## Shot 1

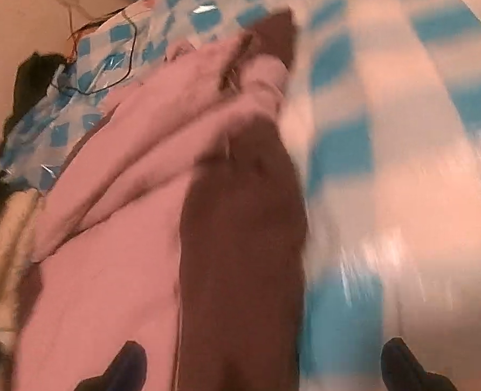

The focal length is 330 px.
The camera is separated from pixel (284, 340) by 0.16 m.
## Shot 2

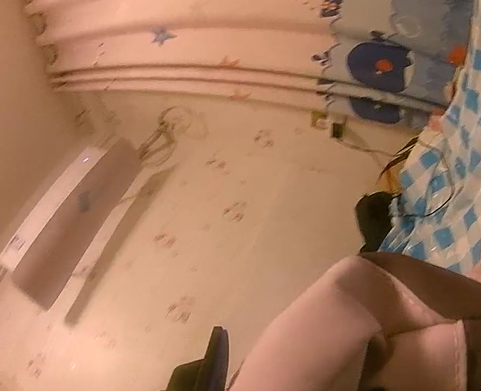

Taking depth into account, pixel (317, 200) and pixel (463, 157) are 0.85 m apart.
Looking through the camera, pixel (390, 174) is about 1.23 m away.
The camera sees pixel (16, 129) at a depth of 1.58 m.
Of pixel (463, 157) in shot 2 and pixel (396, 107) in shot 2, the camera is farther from pixel (396, 107) in shot 2.
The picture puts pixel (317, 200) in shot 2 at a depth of 1.56 m.
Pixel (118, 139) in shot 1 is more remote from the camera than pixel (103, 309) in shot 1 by 0.08 m.
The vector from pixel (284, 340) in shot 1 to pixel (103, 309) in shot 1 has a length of 0.20 m.
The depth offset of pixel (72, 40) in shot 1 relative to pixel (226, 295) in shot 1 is 0.77 m.
